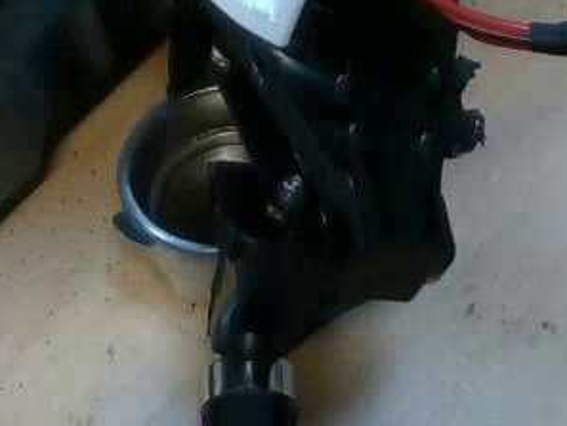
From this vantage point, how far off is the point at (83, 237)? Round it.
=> roughly 35 centimeters
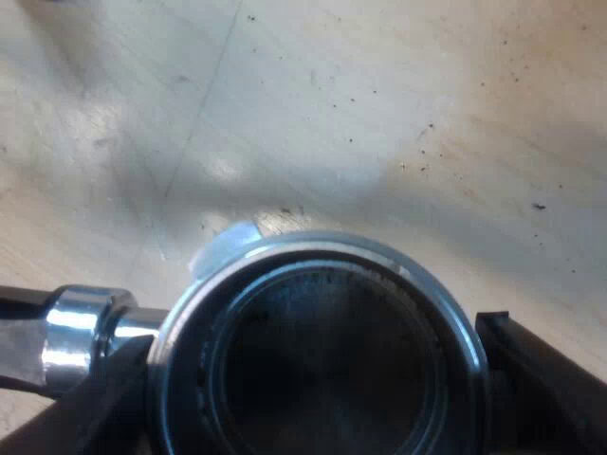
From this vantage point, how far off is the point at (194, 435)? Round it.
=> roughly 10 centimeters
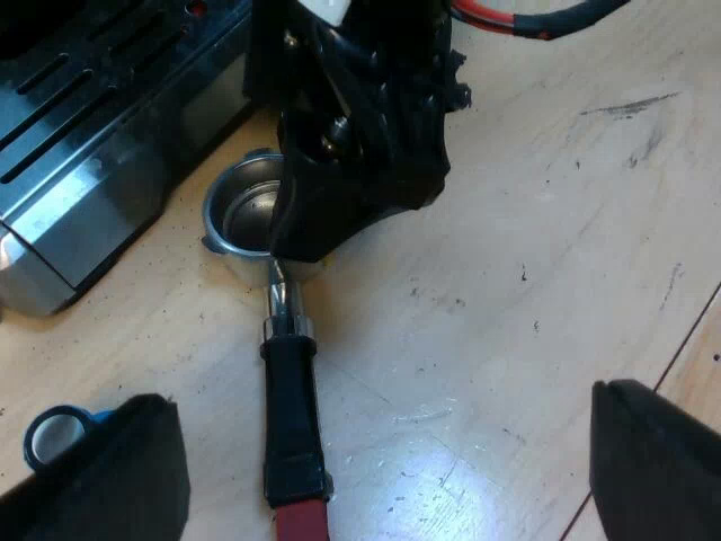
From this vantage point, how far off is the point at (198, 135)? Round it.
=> roughly 34 centimeters
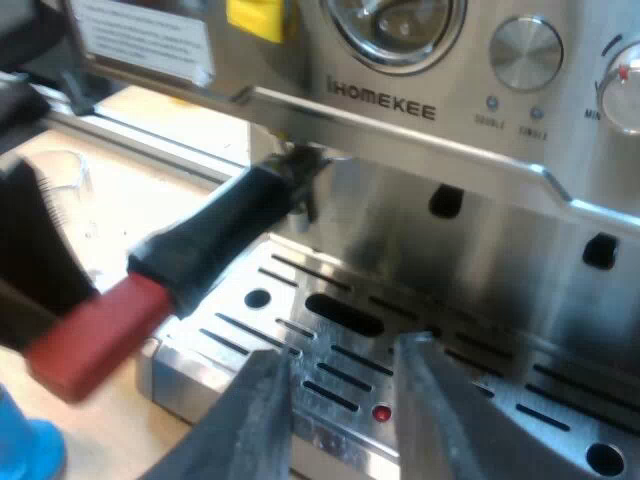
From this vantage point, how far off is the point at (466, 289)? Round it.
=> roughly 38 centimeters
